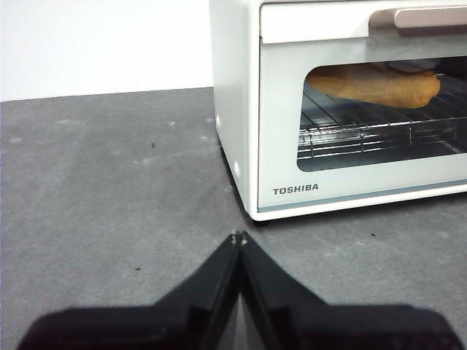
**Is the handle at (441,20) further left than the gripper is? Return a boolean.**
False

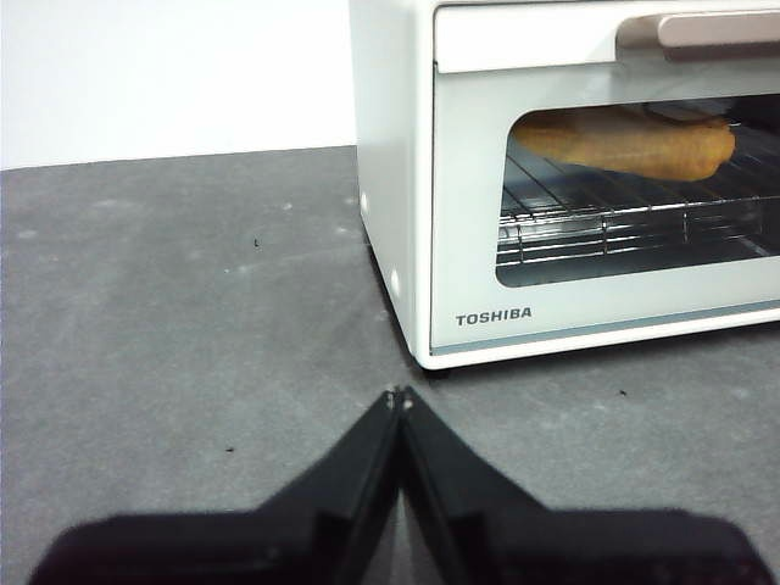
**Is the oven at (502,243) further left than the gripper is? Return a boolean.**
False

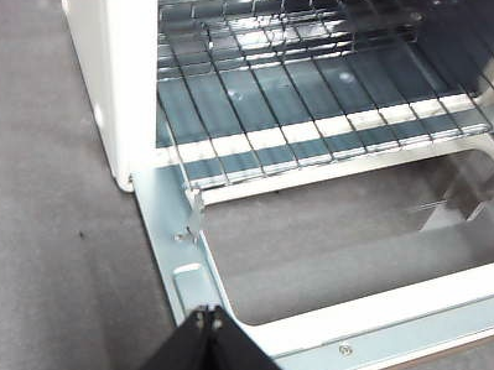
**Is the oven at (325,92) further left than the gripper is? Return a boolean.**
False

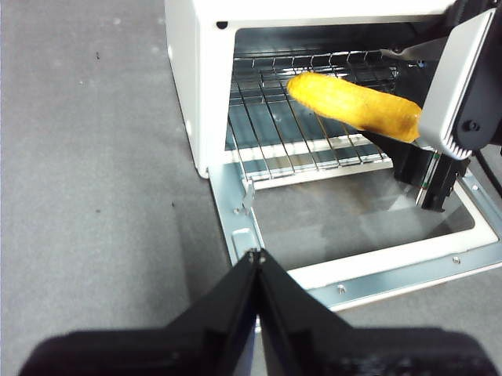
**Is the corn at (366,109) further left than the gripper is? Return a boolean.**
False

